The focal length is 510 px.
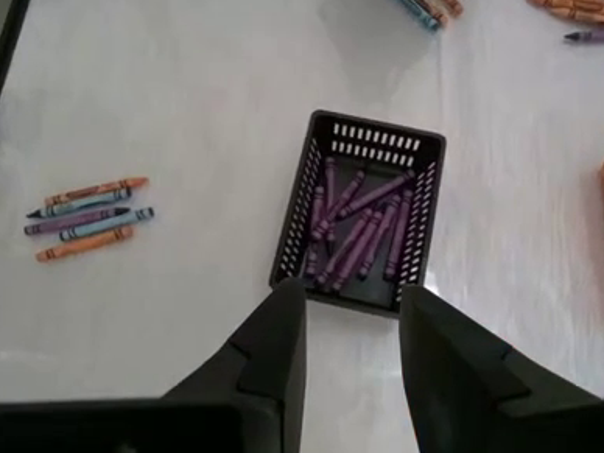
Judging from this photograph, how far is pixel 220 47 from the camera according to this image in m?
0.505

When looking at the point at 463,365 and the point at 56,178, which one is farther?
the point at 56,178

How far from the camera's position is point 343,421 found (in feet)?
1.304

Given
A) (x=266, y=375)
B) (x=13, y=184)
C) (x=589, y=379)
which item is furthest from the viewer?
(x=13, y=184)

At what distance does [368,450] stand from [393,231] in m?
0.179

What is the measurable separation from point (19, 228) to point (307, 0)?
1.168 feet

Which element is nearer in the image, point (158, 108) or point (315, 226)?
point (315, 226)

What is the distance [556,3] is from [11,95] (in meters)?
0.549

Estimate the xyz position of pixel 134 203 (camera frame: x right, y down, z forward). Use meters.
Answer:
(-0.151, -0.021, 0.455)

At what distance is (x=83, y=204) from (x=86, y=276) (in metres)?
0.064

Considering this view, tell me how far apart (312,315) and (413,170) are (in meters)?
0.156

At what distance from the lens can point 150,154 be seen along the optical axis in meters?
0.470

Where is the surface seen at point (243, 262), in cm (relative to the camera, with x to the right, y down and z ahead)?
(-5.0, 3.1, 43.8)

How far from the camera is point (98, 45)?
1.665 feet

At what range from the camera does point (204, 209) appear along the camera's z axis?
0.453 meters

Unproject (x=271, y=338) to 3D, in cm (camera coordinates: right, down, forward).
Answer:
(-0.5, 1.7, 7.7)

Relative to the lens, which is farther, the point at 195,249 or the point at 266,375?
the point at 195,249

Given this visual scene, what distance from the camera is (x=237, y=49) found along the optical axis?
0.504 m

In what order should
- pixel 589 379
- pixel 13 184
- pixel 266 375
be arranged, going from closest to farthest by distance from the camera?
pixel 266 375 < pixel 589 379 < pixel 13 184

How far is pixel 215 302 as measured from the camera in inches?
16.83

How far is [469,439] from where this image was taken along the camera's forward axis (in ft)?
0.226

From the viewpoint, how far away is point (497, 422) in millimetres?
61

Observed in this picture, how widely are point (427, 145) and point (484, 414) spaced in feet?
1.233
